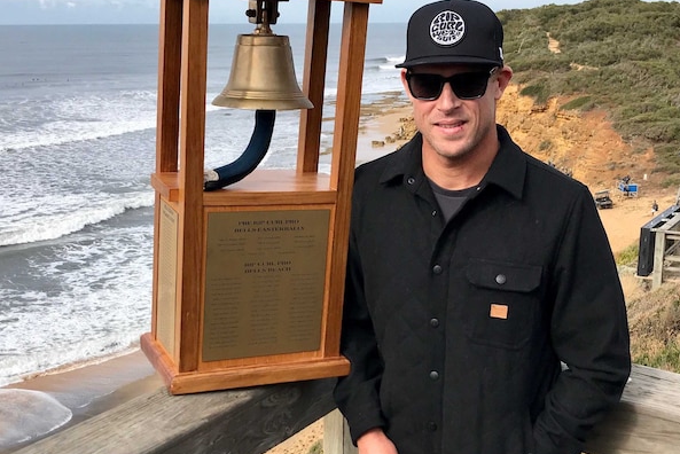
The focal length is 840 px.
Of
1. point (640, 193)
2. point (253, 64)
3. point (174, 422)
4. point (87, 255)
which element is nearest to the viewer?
point (174, 422)

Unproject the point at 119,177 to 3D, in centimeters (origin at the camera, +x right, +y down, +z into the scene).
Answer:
(-776, -176, 2947)

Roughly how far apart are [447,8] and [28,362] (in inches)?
514

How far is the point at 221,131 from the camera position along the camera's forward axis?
136ft

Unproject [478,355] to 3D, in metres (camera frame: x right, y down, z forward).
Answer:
(0.33, 0.30, 1.96)

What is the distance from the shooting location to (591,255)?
192cm

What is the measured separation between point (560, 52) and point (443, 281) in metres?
43.5

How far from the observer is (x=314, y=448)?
10.1 metres

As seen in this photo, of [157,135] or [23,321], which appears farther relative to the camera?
[23,321]

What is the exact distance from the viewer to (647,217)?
22158 millimetres

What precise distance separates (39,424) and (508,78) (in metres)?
11.1

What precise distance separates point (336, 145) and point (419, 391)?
642 mm

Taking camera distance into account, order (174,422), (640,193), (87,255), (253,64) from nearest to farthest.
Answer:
(174,422) → (253,64) → (87,255) → (640,193)

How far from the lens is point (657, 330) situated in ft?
33.0

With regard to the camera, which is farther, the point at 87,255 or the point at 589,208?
the point at 87,255

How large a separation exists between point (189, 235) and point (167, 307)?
0.87ft

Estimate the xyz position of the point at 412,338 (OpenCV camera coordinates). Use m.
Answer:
(0.18, 0.27, 2.04)

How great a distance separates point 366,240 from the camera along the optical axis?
213 centimetres

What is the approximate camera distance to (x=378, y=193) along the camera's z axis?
7.00 ft

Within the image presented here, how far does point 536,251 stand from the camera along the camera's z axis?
1.93m

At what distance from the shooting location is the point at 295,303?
2066mm

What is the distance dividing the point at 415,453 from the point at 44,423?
35.3ft

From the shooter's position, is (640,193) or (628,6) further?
(628,6)
